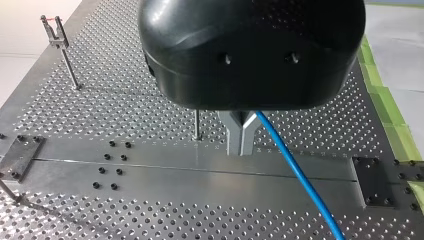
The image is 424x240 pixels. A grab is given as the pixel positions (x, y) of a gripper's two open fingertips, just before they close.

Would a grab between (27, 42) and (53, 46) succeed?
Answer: No

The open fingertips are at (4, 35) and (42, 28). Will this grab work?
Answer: No

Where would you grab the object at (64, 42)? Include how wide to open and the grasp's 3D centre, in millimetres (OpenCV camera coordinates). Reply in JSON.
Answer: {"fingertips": [[41, 31], [68, 32]], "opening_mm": 52, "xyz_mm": [-302, -179, 578]}

